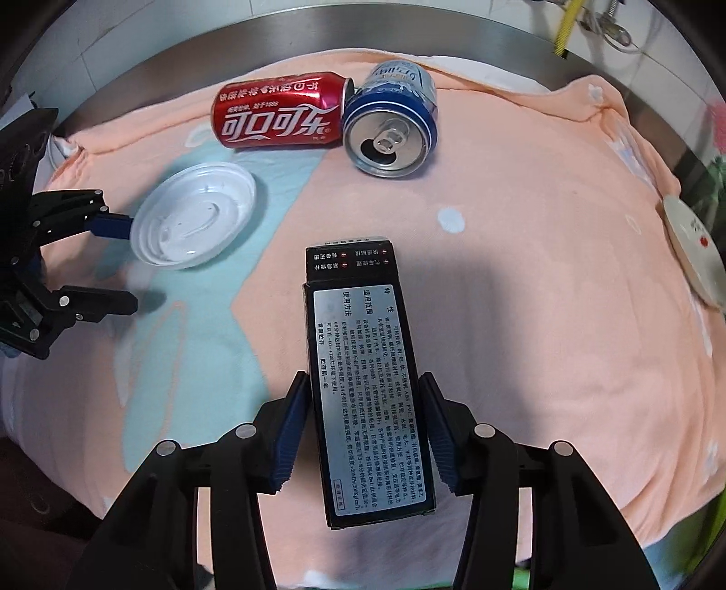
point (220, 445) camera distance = 6.8 cm
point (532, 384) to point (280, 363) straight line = 12.9 cm
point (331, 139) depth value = 18.3 cm
